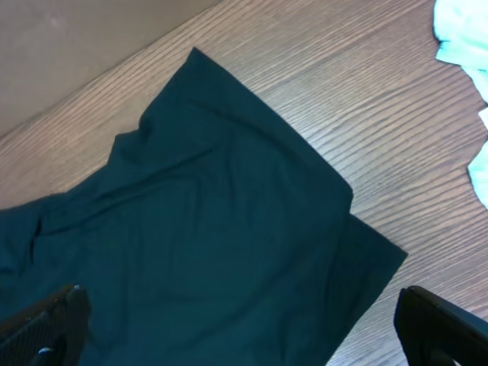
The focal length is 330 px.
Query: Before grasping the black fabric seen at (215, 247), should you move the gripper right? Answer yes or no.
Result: no
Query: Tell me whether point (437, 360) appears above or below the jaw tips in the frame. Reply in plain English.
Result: In the frame, point (437, 360) is below the jaw tips.
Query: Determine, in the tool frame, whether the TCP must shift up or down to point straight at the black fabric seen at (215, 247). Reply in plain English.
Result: To aim directly at the black fabric seen at (215, 247), the end effector must shift, in its own frame, down.
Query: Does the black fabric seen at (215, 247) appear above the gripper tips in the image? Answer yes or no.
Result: Yes.
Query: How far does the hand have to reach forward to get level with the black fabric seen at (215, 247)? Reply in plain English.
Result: The forward offset of the black fabric seen at (215, 247) from the gripper's fingertips along the approach axis is 0.308 metres.
